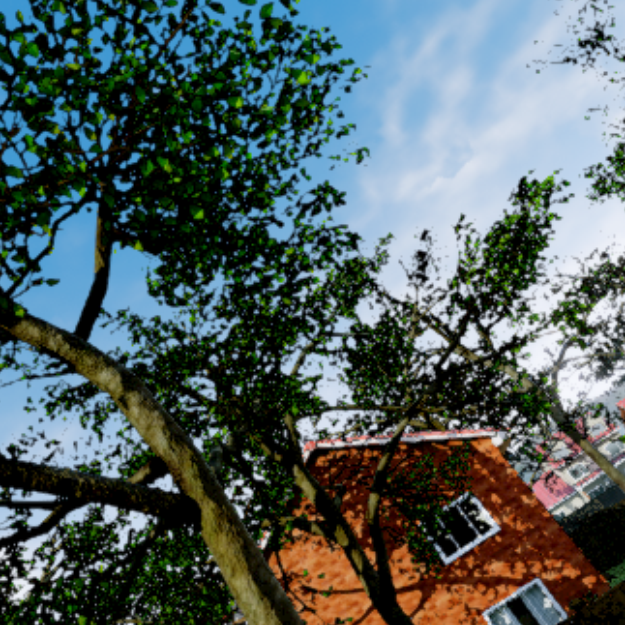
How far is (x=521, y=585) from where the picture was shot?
64.7ft

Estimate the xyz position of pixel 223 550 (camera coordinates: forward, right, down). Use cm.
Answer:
(615, -94, 239)

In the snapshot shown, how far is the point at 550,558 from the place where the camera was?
19848 millimetres

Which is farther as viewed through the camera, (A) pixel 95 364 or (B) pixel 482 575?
(B) pixel 482 575

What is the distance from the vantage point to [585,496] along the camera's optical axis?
75.9m

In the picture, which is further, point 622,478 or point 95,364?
point 622,478

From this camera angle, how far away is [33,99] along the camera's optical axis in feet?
12.6

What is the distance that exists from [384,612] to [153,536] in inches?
283

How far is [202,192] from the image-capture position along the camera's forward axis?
4.52 metres

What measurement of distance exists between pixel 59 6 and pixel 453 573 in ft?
65.4

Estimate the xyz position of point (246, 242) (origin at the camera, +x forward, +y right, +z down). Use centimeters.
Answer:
(903, -104, -102)

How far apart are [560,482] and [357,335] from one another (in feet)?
222

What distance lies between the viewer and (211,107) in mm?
4442

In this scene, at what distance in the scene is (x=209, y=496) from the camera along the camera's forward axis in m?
6.43

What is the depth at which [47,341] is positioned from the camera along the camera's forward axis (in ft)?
23.3

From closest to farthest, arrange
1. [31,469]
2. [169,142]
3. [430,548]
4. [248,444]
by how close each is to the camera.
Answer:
[169,142] → [31,469] → [248,444] → [430,548]

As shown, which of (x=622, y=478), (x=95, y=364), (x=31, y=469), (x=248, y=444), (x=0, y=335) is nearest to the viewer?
(x=31, y=469)

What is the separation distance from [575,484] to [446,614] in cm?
6248

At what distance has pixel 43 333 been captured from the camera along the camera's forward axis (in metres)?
7.09

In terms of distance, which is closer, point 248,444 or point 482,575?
point 248,444

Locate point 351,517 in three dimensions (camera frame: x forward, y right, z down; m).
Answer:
(21.23, 1.09, 6.90)

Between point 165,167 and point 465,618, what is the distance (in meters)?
19.2

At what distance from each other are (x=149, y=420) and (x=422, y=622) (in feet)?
53.3
